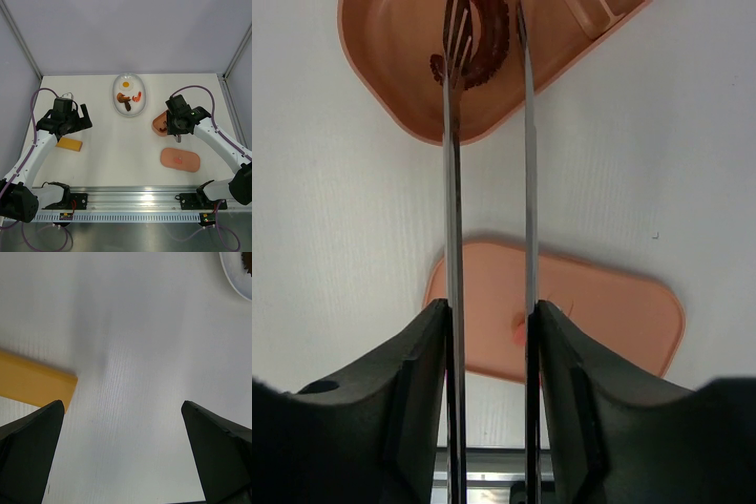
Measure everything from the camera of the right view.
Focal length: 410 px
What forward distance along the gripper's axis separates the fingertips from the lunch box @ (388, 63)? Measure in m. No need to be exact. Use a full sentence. Measured along the approach axis, the fingertips are short of the lunch box @ (388, 63) by 0.16 m.
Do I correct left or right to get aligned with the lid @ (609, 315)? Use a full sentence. To line up with the lid @ (609, 315), the gripper must shift right.
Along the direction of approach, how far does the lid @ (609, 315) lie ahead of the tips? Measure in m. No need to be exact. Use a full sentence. Projected onto the approach axis, the distance from the fingertips to the lid @ (609, 315) comes to 0.08 m.
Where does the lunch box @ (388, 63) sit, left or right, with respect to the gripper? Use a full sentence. To grasp the lunch box @ (388, 63), the jaws have to slide left.
